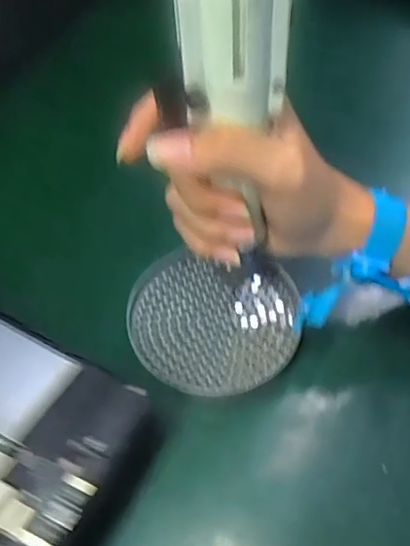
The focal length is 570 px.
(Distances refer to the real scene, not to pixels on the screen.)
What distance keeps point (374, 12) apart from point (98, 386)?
51.1cm

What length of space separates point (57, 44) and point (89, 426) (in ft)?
2.154

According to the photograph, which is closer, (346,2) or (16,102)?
(346,2)

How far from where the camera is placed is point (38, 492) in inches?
9.92

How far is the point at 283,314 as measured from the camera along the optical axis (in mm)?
380

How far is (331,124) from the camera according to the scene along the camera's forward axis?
0.676 meters

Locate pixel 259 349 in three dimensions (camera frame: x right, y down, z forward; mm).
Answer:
(36, 51, 367)

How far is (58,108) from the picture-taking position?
2.822 ft

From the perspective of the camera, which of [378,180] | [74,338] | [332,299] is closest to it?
[332,299]

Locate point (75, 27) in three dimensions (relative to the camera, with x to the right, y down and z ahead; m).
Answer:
(-0.158, -0.297, 0.774)

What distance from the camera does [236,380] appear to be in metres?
0.356

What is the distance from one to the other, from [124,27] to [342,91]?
26.7 cm

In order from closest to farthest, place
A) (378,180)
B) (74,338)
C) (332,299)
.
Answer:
(332,299) < (378,180) < (74,338)

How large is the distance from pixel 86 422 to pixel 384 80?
0.513 metres

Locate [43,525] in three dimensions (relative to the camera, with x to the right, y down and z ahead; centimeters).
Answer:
(-7.2, 11.2, 24.2)

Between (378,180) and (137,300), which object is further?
(378,180)

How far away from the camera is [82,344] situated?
3.329ft

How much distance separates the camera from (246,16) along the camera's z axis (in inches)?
8.88

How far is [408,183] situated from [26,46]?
20.94 inches

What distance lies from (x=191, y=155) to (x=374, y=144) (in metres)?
0.478

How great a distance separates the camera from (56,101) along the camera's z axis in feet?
2.807

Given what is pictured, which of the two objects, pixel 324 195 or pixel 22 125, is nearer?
pixel 324 195

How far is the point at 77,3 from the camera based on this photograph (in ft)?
2.456
